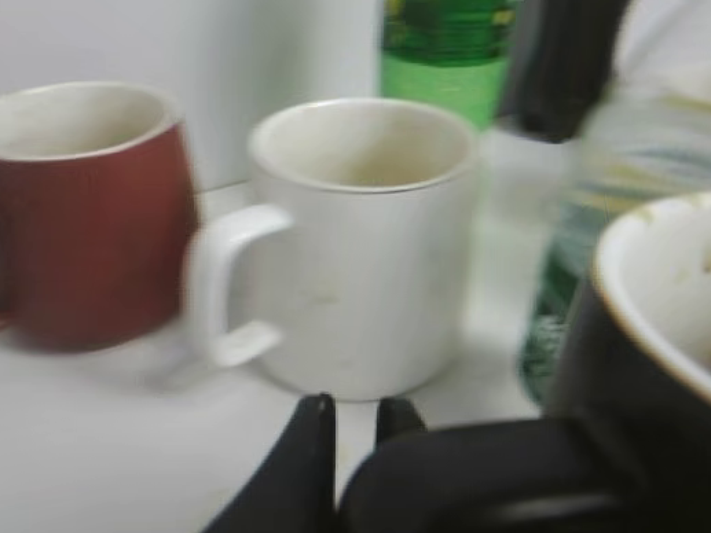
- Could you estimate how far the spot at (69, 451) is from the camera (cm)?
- ~22.6 centimetres
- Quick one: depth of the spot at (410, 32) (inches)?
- ~11.3 inches
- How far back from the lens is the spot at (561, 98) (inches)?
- ~17.2 inches
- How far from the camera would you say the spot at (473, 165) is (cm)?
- ~23.3 centimetres
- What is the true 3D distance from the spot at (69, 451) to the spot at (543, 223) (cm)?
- ~25.1 centimetres
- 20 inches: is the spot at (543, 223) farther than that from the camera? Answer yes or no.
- No
